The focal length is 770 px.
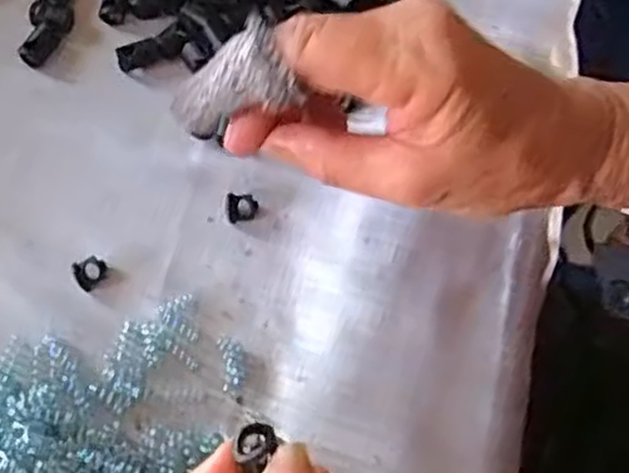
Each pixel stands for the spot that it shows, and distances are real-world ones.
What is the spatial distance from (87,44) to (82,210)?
0.09 m

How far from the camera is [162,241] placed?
0.33 meters

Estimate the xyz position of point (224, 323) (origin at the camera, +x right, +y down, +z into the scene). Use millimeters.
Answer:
(-38, 35, 316)

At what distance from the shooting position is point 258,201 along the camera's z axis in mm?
335

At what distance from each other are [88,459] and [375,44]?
0.18 metres

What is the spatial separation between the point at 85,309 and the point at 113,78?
0.11 metres

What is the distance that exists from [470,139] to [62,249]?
0.575 feet

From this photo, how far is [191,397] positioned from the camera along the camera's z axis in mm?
301

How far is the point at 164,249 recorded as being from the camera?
0.33m

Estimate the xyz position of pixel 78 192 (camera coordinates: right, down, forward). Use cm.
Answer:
(-10.4, -1.9, 33.0)

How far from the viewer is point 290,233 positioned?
0.33 meters

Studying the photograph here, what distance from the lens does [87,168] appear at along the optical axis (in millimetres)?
334

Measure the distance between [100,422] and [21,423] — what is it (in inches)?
1.14

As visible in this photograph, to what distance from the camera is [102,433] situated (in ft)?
0.94

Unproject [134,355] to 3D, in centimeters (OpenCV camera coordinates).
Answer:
(-7.2, 4.7, 30.2)

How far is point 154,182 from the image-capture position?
33.4cm

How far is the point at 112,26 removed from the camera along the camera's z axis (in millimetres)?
366
